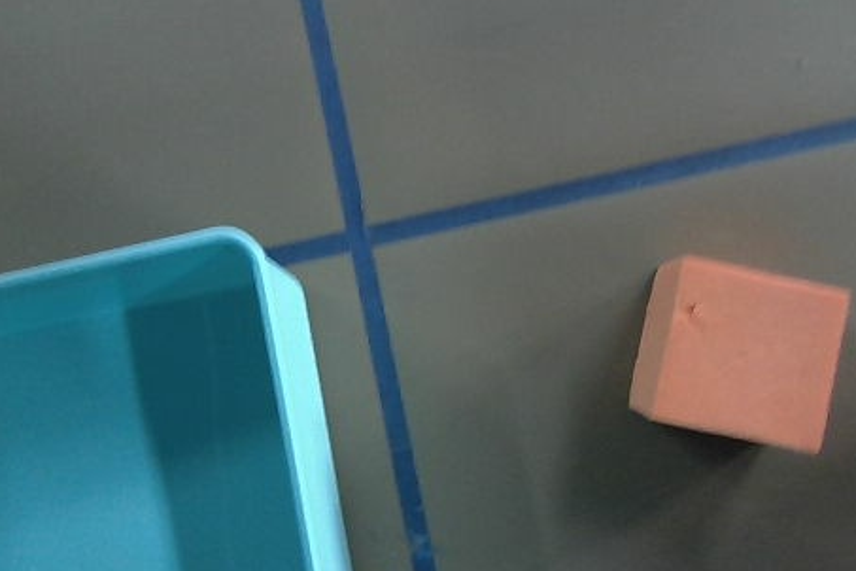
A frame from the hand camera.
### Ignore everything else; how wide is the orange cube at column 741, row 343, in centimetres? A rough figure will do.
7 centimetres.

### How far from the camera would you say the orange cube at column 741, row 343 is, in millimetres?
327 millimetres.

